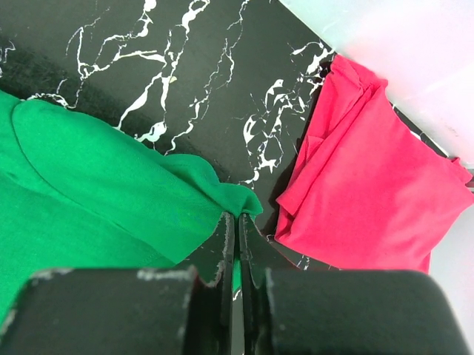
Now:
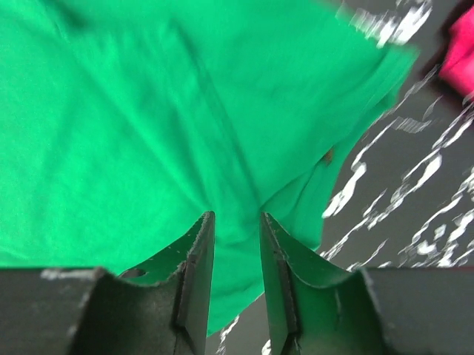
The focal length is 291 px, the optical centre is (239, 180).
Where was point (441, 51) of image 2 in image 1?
[273, 217]
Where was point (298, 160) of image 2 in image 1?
hidden
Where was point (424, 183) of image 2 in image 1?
hidden
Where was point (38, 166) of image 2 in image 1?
out of view
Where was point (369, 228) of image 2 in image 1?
out of view
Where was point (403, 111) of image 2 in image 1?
hidden
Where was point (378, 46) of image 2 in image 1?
hidden
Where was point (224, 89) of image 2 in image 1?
hidden
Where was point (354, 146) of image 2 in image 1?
hidden
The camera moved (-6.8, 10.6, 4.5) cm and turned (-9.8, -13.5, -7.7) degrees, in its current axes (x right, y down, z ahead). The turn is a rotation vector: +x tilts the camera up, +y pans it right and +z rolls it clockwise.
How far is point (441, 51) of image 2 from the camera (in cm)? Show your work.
Same point in image 1: (273, 217)
Lens distortion: small
Corrected for the turn = (273, 217) rotated by (9.8, 13.5, 7.7) degrees = (343, 177)
Shift in y = 177 - 51 = 126 px
Pixels from centre = 177 - 180 = -3 px
Depth = (focal length * move down - pixels from centre * move ahead) / shift = (291 * 10.6 - (-3) * 4.5) / 126 = (3084.6 - (-13.5)) / 126 = 3098.1 / 126 = 24.6 cm
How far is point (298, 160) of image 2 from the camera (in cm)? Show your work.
Same point in image 1: hidden, so can't triangulate
Estimated depth ~ 23.8 cm
